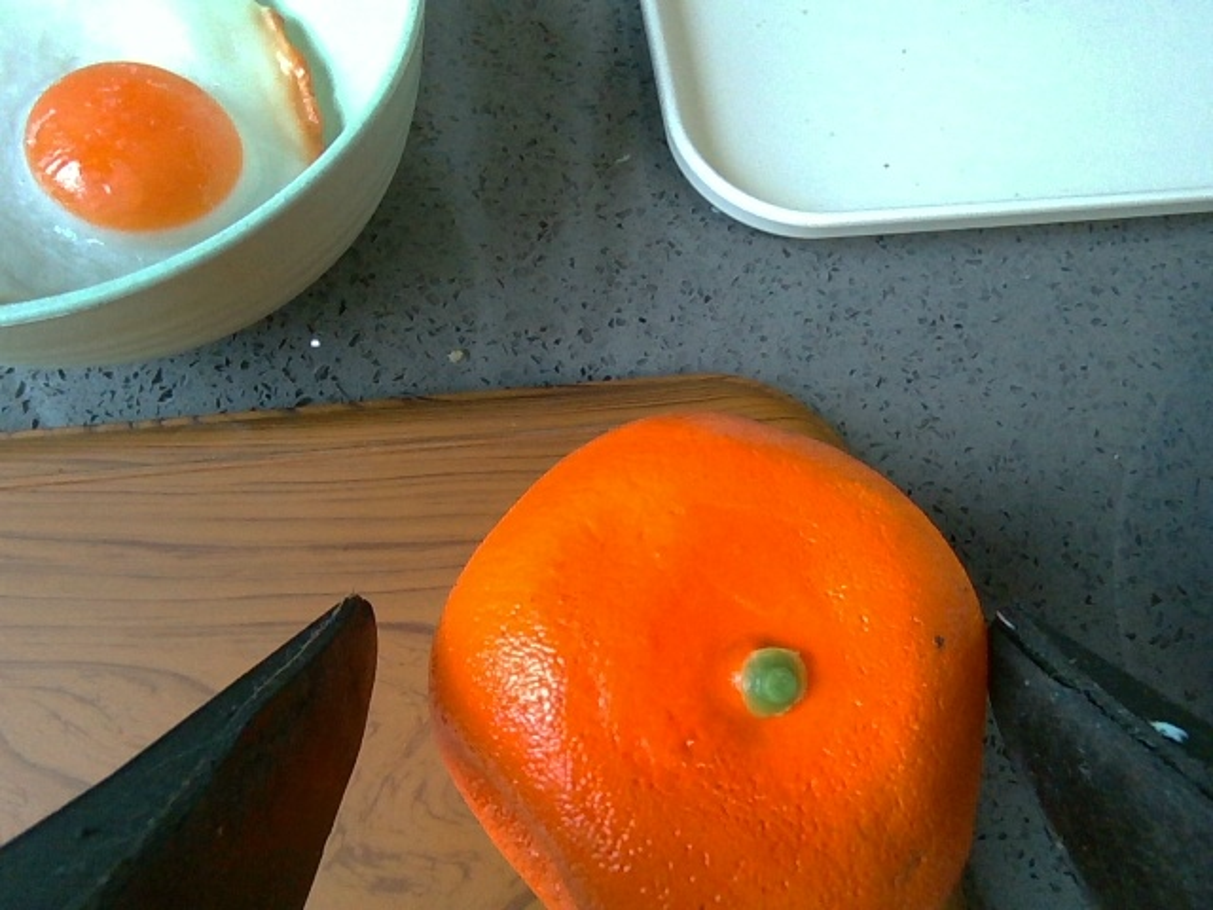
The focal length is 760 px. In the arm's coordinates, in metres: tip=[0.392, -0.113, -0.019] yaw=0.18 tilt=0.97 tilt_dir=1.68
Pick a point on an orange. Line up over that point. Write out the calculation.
Orange: pixel (709, 658)
Spot straight below the gripper: (672, 625)
Gap right in the image ≈ 0.000 m
Gap up in the image ≈ -0.008 m
Image right, in the arm's axes = (cos(yaw), sin(yaw)) = (cos(0.18), sin(0.18)) = (0.984, 0.179)
Image up, in the arm's axes = (-sin(yaw), cos(yaw)) = (-0.179, 0.984)
Move = gap right · image right + gap up · image up = 0.000 · (0.984, 0.179) + (-0.008) · (-0.179, 0.984) = (0.001, -0.008) m
Goal = tip + move = (0.392, -0.113) + (0.001, -0.008) = (0.393, -0.121) m
Distance to move = √(0.001² + (-0.008)²) = 0.008 m
Lined up already (within 0.02 m)? 0.008 < 0.02, so yes
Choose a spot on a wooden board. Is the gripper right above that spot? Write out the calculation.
Wooden board: pixel (171, 548)
Spot straight below the gripper: (672, 625)
Gap right in the image ≈ -0.085 m
Gap up in the image ≈ 0.020 m
Image right, in the arm's axes = (cos(yaw), sin(yaw)) = (cos(0.18), sin(0.18)) = (0.984, 0.179)
Image up, in the arm's axes = (-sin(yaw), cos(yaw)) = (-0.179, 0.984)
Move = gap right · image right + gap up · image up = -0.085 · (0.984, 0.179) + 0.020 · (-0.179, 0.984) = (-0.087, 0.004) m
Goal = tip + move = (0.392, -0.113) + (-0.087, 0.004) = (0.305, -0.109) m
Distance to move = √((-0.087)² + 0.004²) = 0.087 m
Lined up (within 0.02 m)? 0.087 ≥ 0.02, so no
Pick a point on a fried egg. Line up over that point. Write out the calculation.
Fried egg: pixel (158, 118)
Spot straight below the gripper: (672, 625)
Gap right in the image ≈ -0.099 m
Gap up in the image ≈ 0.100 m
Image right, in the arm's axes = (cos(yaw), sin(yaw)) = (cos(0.18), sin(0.18)) = (0.984, 0.179)
Image up, in the arm's axes = (-sin(yaw), cos(yaw)) = (-0.179, 0.984)
Move = gap right · image right + gap up · image up = -0.099 · (0.984, 0.179) + 0.100 · (-0.179, 0.984) = (-0.115, 0.081) m
Goal = tip + move = (0.392, -0.113) + (-0.115, 0.081) = (0.277, -0.032) m
Distance to move = √((-0.115)² + 0.081²) = 0.141 m
Lined up already (within 0.02 m)? 0.141 ≥ 0.02, so no
